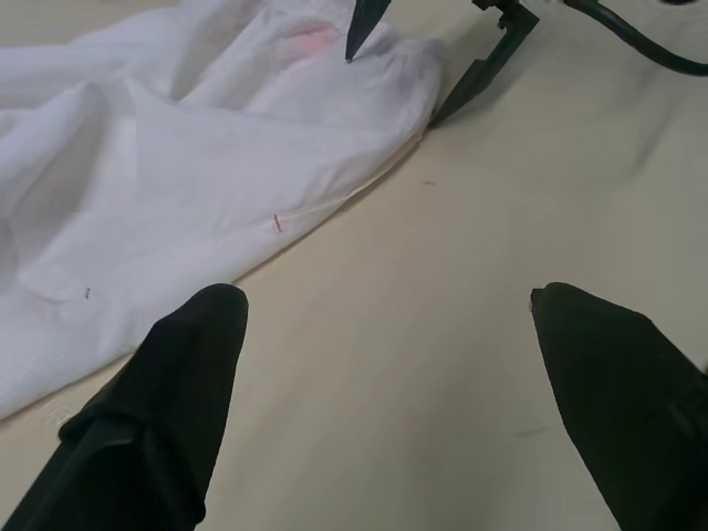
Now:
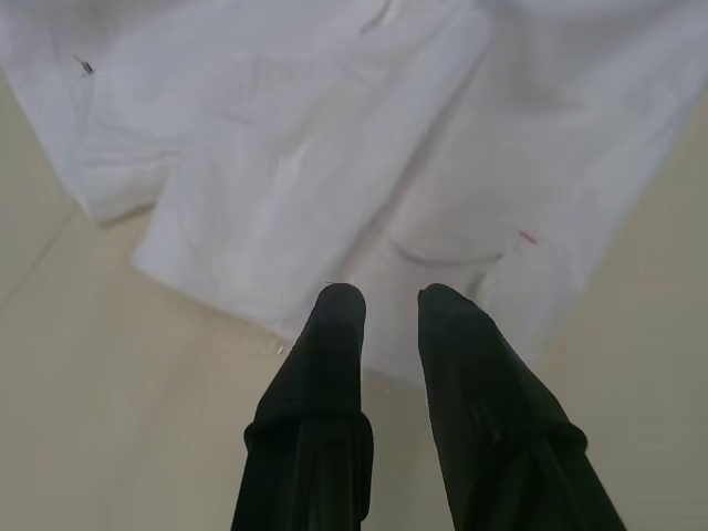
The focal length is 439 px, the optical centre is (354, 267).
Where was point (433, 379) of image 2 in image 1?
on the gripper
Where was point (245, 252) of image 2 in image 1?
out of view
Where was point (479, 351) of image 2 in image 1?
on the gripper
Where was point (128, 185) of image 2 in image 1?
out of view
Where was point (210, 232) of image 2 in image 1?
out of view
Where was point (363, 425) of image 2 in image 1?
on the gripper
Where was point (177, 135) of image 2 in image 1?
out of view
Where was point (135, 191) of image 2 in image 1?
out of view
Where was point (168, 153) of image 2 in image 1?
out of view
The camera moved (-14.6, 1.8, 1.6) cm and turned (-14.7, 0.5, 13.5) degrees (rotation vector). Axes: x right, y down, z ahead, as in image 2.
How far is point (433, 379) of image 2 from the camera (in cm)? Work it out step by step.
In image 1: it moves with the camera, so can't triangulate
Estimated depth ≈ 7.5 cm
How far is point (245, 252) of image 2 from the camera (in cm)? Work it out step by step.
In image 1: out of view, so can't triangulate
Estimated depth ≈ 18.9 cm
